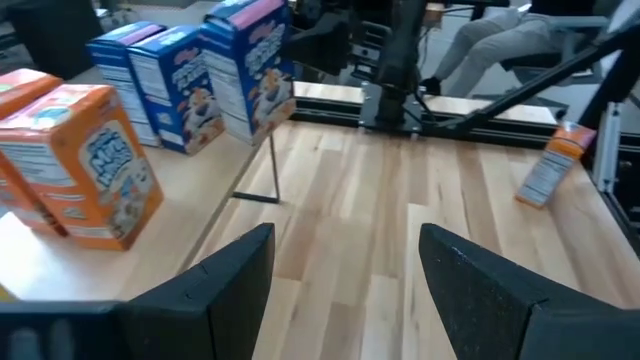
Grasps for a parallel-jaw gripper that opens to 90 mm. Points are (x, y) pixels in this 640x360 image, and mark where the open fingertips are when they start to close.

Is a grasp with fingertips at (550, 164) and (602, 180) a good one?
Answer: No

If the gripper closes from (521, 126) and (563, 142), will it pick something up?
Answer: No

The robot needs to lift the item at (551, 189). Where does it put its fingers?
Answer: [[541, 141], [587, 160]]

